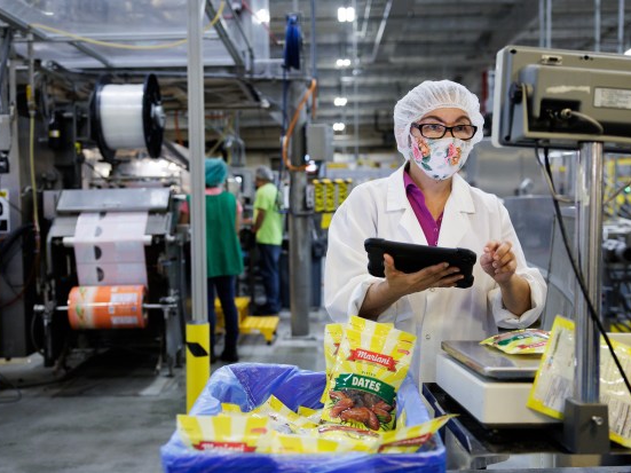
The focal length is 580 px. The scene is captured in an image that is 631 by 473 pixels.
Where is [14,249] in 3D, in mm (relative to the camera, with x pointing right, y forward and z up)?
(-2189, 4255, -92)

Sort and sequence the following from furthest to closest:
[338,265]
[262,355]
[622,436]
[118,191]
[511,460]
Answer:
[262,355] > [118,191] > [511,460] > [338,265] > [622,436]

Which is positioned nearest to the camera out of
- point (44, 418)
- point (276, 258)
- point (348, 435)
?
point (348, 435)

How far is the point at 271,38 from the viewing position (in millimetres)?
6474

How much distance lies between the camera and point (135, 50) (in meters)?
5.10

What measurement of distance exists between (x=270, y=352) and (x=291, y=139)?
80.3 inches

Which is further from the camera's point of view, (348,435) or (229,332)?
(229,332)

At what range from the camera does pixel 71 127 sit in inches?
184

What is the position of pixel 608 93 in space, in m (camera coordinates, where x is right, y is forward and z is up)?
(0.45, 0.88, 0.22)

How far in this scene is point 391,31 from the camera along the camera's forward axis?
8.29m

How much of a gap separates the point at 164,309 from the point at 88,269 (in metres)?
0.61

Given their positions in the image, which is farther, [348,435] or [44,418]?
[44,418]

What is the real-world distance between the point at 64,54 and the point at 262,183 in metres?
2.33

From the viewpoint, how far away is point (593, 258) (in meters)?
0.89

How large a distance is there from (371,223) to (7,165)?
3462 millimetres

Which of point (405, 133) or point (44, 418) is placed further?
point (44, 418)

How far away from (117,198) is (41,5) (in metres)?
1.39

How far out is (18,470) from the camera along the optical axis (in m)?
2.94

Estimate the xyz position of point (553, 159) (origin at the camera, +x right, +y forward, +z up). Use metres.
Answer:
(2.03, 4.93, 0.65)

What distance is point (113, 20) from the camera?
422 centimetres

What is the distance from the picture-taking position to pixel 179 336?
459 cm

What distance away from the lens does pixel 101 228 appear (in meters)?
4.17

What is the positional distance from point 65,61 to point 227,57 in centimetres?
153
